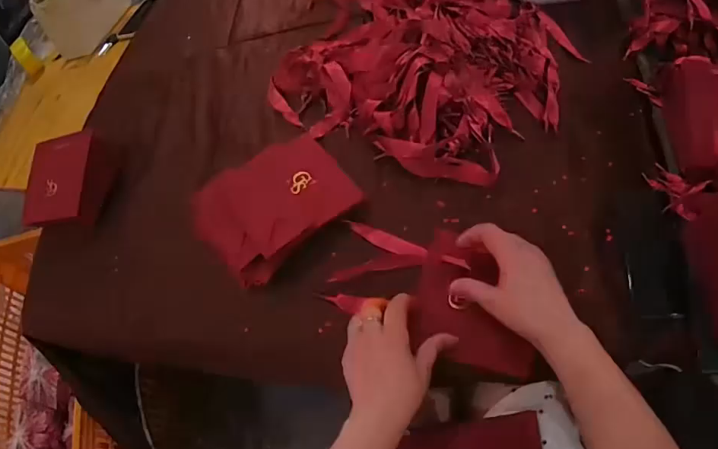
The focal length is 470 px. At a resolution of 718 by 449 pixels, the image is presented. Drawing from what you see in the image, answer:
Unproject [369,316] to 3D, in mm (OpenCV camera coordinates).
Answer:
(9, 89, 449)

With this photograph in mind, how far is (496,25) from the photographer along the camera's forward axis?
2.074 feet

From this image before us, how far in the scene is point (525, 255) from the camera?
16.75 inches

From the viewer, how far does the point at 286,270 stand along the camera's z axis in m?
0.54

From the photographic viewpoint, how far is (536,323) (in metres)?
0.39

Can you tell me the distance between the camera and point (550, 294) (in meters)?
0.40

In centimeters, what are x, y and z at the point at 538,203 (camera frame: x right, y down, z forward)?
(21.1, -2.8, 52.6)

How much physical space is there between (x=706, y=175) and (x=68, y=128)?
1.07m

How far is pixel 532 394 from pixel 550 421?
1.75 inches

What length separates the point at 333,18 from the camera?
75.6cm

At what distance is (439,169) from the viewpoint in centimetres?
55.8

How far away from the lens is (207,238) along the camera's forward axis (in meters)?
0.58

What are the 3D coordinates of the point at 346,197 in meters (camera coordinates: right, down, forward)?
(-0.016, -0.033, 0.561)

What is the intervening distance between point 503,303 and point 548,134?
26.8cm

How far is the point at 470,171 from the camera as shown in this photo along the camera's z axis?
54.2cm

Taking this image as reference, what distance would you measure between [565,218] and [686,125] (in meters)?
0.21
